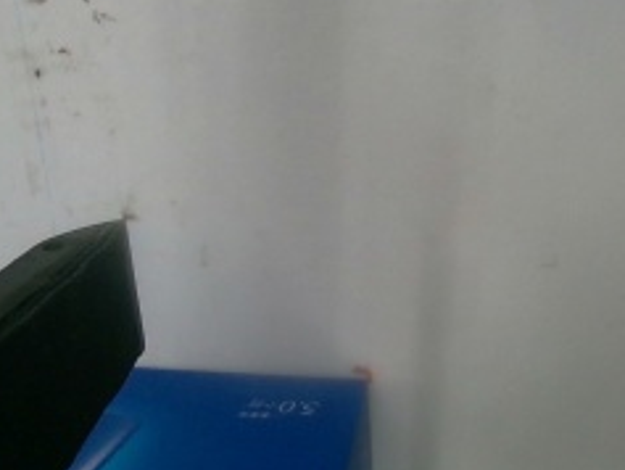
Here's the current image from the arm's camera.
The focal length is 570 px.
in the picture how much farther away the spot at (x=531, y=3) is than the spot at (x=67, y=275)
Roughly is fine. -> About 0.14 metres.
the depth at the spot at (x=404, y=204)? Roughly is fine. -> About 0.25 metres.
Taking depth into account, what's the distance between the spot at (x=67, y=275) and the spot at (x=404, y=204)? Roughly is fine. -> About 0.19 metres.
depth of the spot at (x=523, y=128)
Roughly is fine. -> About 0.23 metres.
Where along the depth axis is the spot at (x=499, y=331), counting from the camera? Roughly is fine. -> About 0.26 metres.
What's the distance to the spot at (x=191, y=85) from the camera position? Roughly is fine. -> About 0.26 metres.
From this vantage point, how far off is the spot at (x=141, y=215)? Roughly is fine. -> About 0.28 metres.
